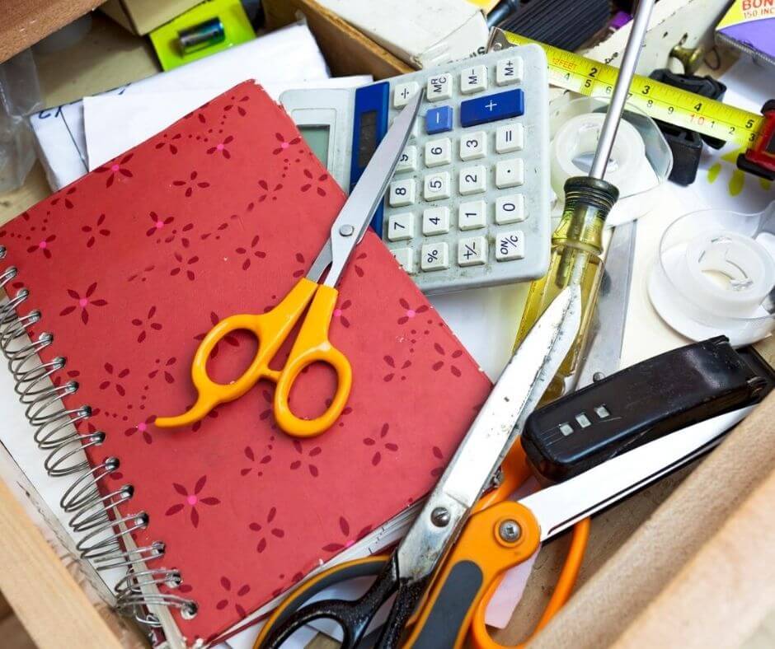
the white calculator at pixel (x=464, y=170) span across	97 mm.
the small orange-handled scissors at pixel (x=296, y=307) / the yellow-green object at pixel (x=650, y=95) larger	The small orange-handled scissors.
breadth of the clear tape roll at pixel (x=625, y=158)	61 mm.
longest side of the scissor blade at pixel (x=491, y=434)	125 mm.
